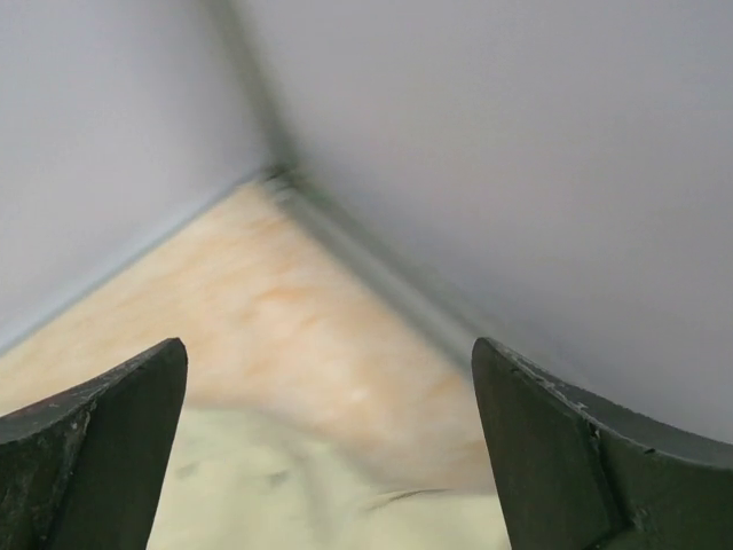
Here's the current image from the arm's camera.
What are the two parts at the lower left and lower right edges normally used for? Gripping and holding objects
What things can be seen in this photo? Two dark gripper fingers, a pale yellow-green cloth-like item, a peach mottled surface and pale grey panels meeting at a corner.
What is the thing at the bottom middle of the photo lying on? It is lying on a peach-coloured, mottled surface.
distance from camera to pixel 64,222 (cm)? Reply in plain English. It's roughly 48.2 cm from the lens.
If I'm looking through this camera, how far away is pixel 506,160 (cm)? Reply in plain English. Looks like 26.3 cm.
For this image, determine the depth of pixel 361,186. Use cm. Reply in plain English. It's about 44.1 cm away.
How far is the point at pixel 259,482 from where the picture was taken (cm)? Reply in plain English. Maybe 34.3 cm.
